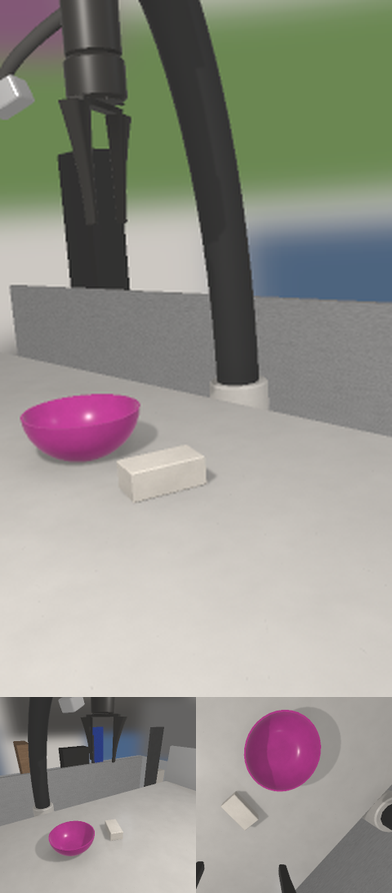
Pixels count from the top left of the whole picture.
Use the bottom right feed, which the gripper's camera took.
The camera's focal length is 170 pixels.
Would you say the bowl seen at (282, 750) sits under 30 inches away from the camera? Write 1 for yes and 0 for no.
1
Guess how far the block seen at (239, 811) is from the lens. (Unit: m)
0.352 metres
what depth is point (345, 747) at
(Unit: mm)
401 millimetres
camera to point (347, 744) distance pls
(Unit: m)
0.400 metres
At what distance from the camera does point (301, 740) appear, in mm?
362 millimetres
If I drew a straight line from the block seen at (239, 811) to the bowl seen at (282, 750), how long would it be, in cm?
15.3 centimetres
